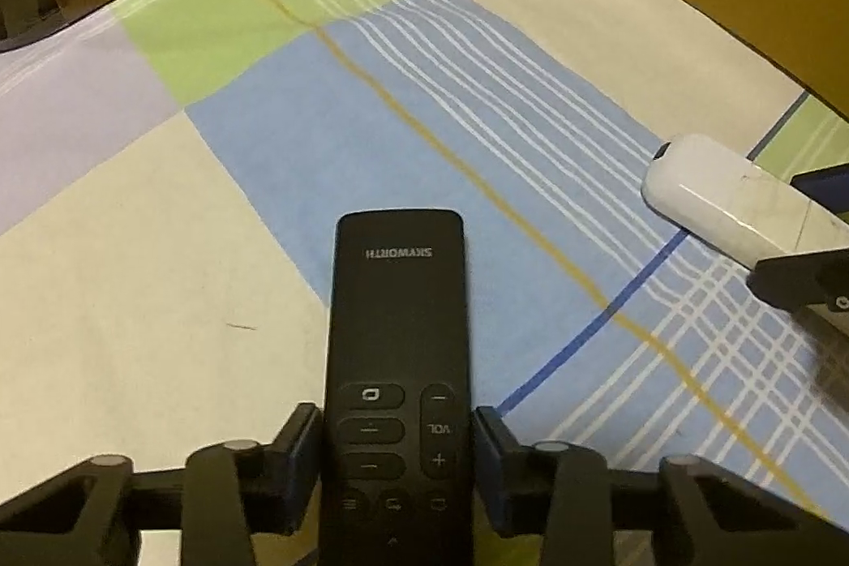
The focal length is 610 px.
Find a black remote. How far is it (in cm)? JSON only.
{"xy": [396, 468], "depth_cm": 14.5}
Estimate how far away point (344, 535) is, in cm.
13.7
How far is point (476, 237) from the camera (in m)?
0.198
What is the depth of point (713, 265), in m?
0.189
